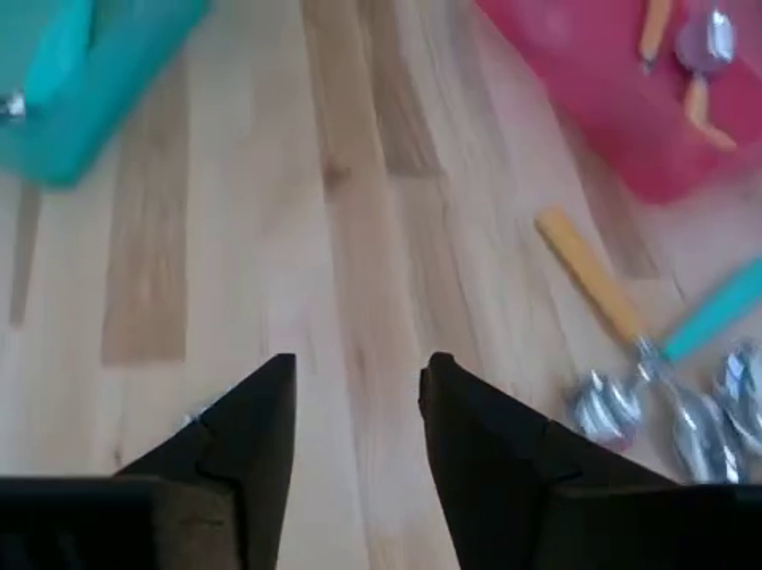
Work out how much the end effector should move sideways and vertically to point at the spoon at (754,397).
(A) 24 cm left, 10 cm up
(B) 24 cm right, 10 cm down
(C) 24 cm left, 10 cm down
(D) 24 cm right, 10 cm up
B
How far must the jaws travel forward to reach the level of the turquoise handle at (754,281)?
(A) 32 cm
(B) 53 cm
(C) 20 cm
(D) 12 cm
C
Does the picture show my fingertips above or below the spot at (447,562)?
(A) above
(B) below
A
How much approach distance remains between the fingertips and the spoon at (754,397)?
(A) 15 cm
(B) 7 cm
A
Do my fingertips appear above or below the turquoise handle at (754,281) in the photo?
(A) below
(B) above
A
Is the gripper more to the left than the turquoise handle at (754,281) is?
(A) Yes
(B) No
A
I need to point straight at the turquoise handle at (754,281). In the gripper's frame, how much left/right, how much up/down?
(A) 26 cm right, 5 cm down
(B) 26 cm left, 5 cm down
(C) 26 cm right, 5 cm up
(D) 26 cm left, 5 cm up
A
